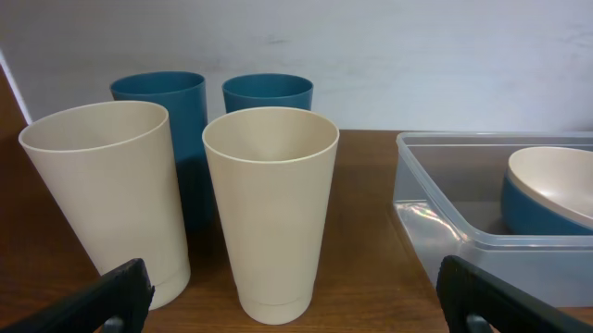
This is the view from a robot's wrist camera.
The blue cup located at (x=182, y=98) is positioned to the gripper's left.
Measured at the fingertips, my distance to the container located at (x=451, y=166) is 35.6cm.
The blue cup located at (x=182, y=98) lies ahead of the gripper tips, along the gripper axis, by 20.9cm.
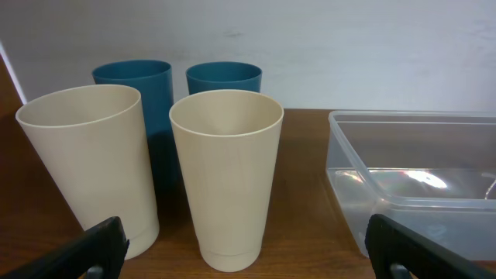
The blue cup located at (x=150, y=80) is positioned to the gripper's left.
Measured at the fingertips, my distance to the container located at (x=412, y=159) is 41.3cm.
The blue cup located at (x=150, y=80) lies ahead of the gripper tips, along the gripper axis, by 20.7cm.
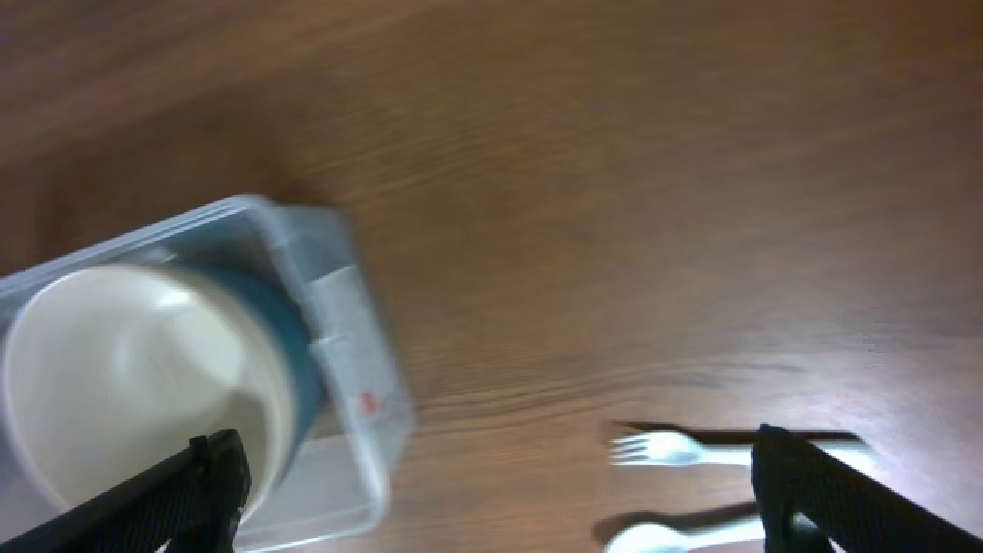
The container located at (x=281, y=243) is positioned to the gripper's left.
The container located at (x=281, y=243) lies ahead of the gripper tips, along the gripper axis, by 15.0cm.
